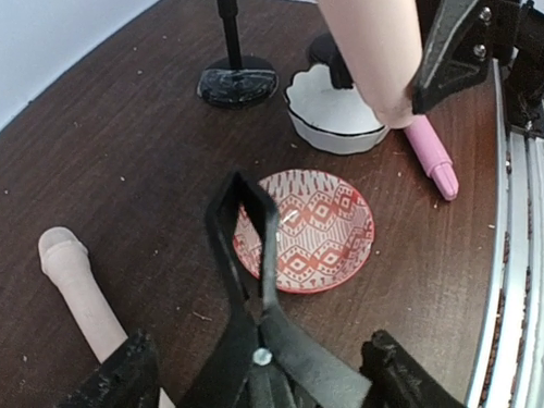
Measured left/right from the fingertips, the cream microphone at x=62, y=252 sits 7 inches left.
Taken left-right from the claw, the white scalloped dish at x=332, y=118 is located 3 inches right.
Projected onto the approach axis, the distance from the fingertips to the stand at x=238, y=82 comes to 17 inches.
